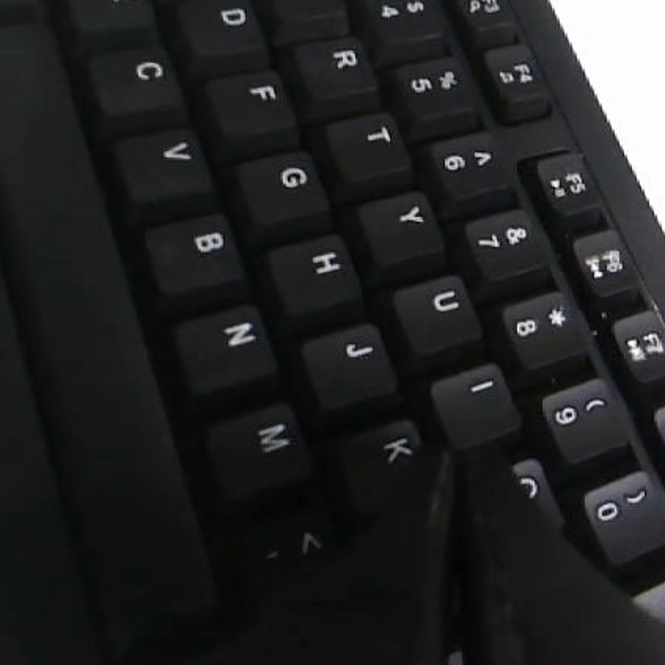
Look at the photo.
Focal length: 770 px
The three-part move needed to put the fingertips on the keyboard at <290, 235> is 31 millimeters to the left, 39 millimeters up and 44 millimeters forward.
